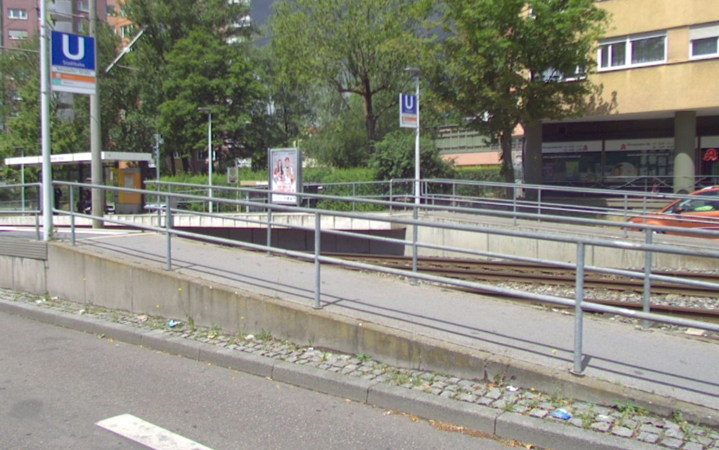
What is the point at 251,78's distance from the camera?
48641 millimetres

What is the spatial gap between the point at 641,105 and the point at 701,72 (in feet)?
7.31

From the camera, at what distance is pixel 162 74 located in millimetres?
51287

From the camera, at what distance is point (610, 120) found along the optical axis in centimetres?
2819

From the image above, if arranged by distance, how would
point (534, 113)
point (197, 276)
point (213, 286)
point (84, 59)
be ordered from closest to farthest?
point (213, 286)
point (197, 276)
point (84, 59)
point (534, 113)

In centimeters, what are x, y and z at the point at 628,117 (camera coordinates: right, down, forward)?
(1124, -443, 2691)

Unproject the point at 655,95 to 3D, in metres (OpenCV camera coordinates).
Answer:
(11.19, -4.83, 24.37)

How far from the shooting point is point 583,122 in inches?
1135

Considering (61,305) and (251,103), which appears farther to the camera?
(251,103)

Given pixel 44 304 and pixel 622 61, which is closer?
pixel 44 304

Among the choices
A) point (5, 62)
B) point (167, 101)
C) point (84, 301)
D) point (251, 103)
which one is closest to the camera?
point (84, 301)

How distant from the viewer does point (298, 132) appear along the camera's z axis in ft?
209

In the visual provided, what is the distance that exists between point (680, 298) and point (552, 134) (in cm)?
2260

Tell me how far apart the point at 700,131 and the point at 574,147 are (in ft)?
16.5

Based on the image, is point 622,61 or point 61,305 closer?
point 61,305

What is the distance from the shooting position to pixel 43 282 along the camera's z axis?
353 inches

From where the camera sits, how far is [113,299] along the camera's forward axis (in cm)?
776

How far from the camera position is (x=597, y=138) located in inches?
1145

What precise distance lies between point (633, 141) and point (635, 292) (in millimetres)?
20203

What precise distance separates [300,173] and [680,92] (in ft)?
47.6

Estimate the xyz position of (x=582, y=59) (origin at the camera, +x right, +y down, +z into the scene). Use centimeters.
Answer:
(803, -585, 2299)

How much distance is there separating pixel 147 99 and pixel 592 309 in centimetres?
5212

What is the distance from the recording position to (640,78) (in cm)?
2463
